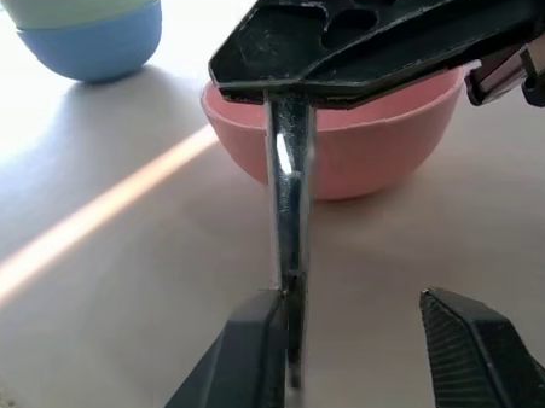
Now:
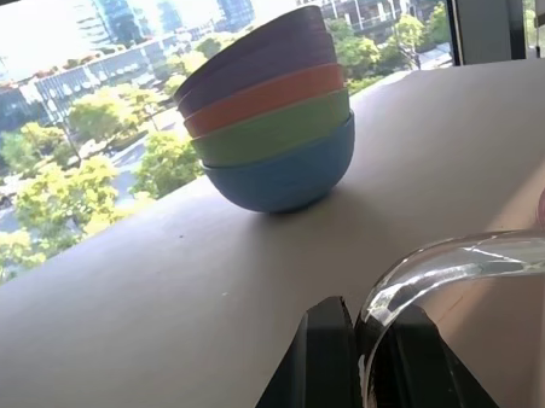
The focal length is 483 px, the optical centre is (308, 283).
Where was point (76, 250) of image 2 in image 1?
out of view
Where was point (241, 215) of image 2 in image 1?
[62, 83]
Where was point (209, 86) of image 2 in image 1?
out of view
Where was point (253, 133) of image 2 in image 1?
[59, 0]
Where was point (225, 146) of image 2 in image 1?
[34, 10]
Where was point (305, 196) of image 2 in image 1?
[114, 67]
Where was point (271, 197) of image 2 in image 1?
[81, 65]
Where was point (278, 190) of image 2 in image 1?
[87, 58]
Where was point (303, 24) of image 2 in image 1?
out of view
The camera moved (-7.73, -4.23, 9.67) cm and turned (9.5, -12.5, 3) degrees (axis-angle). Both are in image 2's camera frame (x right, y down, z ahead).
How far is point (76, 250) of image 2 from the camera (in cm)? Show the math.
In image 1: out of view, so can't triangulate
Depth by eye ≈ 46.7 cm
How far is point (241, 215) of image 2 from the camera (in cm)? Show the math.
In image 1: (62, 83)
Lens distortion: too large to triangulate
Depth by eye ≈ 41.4 cm
